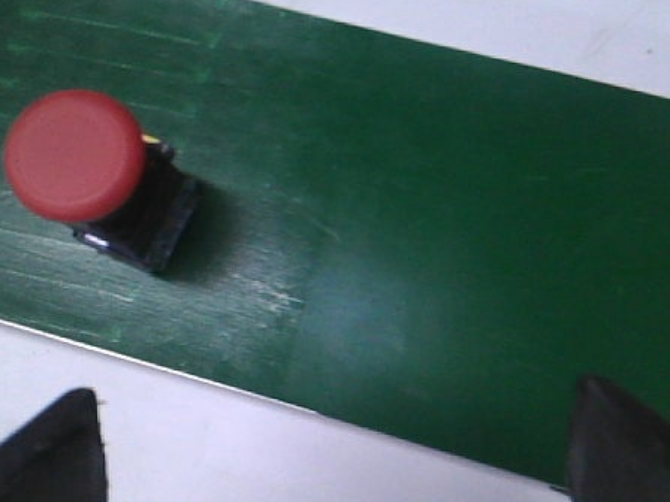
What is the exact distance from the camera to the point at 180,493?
32.0 centimetres

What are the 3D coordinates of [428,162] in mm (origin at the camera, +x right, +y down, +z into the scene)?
(35, -33, 273)

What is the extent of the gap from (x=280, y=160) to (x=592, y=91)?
0.393ft

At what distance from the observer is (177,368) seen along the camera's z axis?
26.1cm

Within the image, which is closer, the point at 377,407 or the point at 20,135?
the point at 20,135

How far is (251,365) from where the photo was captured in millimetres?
260

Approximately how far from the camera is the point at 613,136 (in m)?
0.27

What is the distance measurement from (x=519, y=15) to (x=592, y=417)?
29.0 cm

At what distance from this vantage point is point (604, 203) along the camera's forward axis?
0.879 ft

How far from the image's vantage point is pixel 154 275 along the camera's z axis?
0.27 meters

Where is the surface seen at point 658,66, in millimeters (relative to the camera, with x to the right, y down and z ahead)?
(152, -87, 348)

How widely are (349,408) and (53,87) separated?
0.541 ft

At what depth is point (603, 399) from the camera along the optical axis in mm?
105

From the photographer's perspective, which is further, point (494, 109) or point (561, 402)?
point (494, 109)

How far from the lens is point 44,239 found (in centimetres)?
27.1

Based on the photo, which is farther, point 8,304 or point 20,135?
point 8,304

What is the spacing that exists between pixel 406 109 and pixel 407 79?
0.039 feet
